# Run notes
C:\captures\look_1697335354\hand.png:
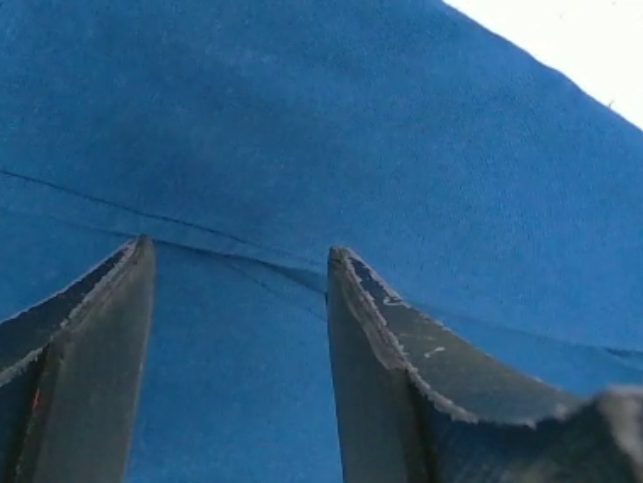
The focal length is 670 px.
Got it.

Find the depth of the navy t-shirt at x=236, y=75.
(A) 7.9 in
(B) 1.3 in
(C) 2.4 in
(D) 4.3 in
(A) 7.9 in
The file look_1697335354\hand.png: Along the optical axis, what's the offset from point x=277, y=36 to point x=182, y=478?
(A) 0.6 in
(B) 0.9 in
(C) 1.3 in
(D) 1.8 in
(D) 1.8 in
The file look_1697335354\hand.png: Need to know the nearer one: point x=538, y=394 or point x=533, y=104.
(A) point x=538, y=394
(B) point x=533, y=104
(A) point x=538, y=394
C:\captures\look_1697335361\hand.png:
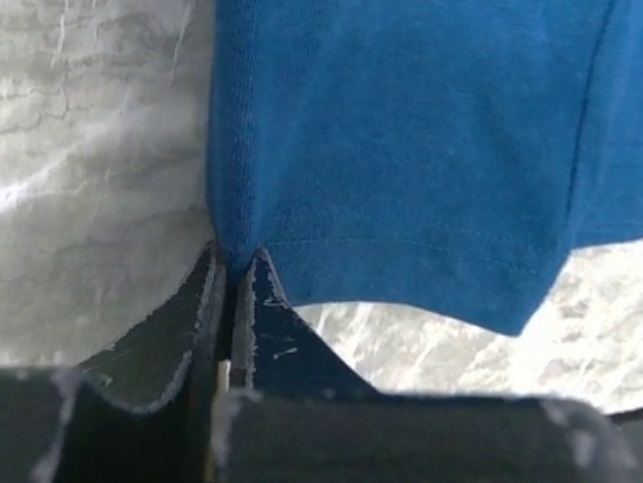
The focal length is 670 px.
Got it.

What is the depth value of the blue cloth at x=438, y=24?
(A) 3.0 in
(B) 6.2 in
(B) 6.2 in
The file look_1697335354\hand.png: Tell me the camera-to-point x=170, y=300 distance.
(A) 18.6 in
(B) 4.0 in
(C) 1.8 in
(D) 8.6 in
(D) 8.6 in
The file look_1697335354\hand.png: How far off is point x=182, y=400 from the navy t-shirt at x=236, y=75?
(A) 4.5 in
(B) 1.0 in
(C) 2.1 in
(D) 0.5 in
(A) 4.5 in
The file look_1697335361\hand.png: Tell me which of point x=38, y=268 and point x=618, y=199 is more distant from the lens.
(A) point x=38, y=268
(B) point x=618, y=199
(B) point x=618, y=199
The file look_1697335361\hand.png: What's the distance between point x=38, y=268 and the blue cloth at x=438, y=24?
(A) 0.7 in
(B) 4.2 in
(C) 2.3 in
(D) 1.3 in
(B) 4.2 in
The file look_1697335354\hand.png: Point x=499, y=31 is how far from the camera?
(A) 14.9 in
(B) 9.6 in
(B) 9.6 in
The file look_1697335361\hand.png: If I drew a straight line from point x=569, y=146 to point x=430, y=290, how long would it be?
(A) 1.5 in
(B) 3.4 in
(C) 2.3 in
(C) 2.3 in
